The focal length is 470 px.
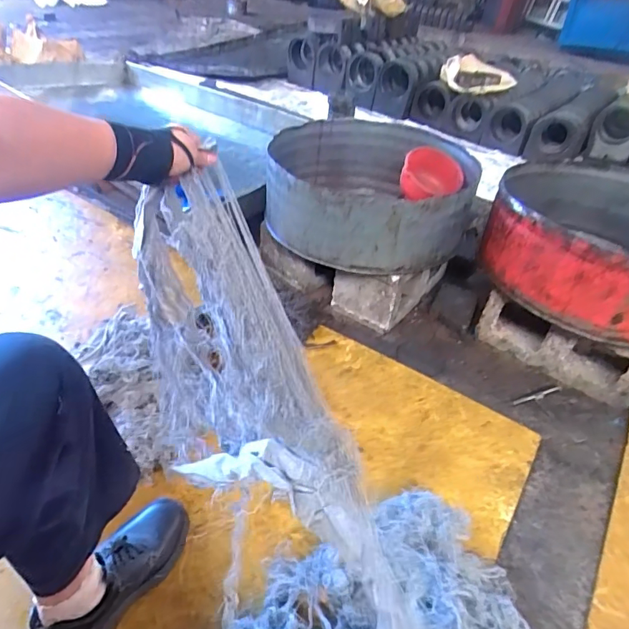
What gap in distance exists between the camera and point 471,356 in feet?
3.851

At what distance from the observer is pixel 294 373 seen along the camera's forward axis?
39.4 centimetres

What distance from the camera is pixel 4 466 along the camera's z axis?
1.309 ft

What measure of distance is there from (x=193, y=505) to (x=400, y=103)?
2.347 meters

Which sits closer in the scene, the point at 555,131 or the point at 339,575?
the point at 339,575

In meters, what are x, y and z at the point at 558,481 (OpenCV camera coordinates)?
(0.485, 0.332, 0.931)

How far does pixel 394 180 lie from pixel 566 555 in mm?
1044

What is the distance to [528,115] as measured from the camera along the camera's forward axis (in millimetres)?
2282

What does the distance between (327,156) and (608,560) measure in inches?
47.79

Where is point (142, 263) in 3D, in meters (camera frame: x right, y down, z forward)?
(-0.223, -0.067, 0.606)

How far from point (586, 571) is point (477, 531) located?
18.6 centimetres

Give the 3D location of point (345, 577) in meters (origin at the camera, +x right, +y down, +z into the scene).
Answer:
(0.047, 0.397, 0.706)

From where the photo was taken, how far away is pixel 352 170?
1.481m

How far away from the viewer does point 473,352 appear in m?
1.185

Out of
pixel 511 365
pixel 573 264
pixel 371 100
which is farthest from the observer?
pixel 371 100

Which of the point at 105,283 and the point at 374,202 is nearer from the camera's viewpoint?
the point at 374,202

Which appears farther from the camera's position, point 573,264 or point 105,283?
point 105,283

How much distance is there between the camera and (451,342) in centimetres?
120.9

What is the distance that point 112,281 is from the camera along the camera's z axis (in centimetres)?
132.5

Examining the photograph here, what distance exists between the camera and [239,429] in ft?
1.589

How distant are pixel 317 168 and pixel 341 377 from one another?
0.703m

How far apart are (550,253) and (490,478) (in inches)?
18.83

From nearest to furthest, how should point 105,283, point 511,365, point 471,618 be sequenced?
point 471,618 < point 511,365 < point 105,283
